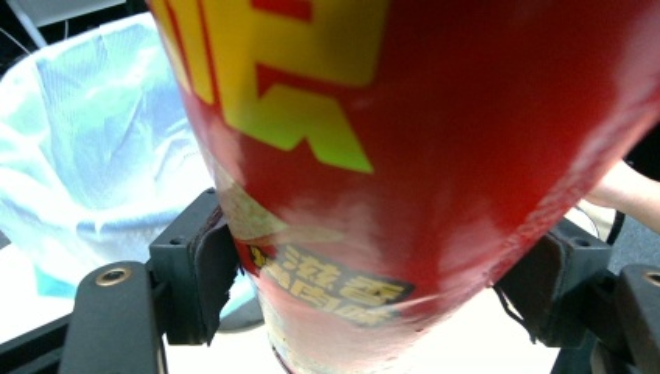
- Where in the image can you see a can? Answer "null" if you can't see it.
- (x=405, y=156)
